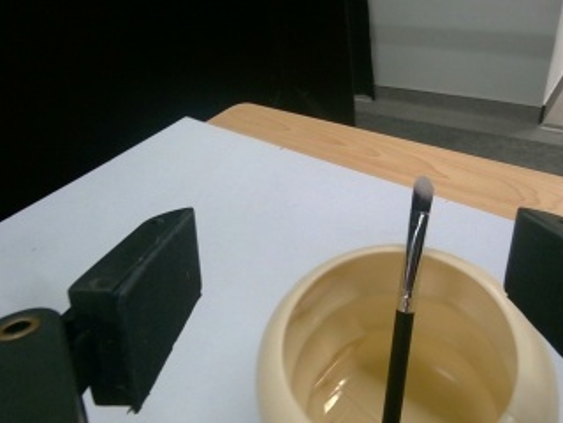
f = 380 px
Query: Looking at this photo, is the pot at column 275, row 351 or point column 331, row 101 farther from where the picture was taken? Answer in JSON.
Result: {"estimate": "point column 331, row 101"}
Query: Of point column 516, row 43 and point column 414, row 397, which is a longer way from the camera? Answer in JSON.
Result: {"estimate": "point column 516, row 43"}
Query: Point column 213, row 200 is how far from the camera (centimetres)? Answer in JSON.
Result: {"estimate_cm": 39.3}
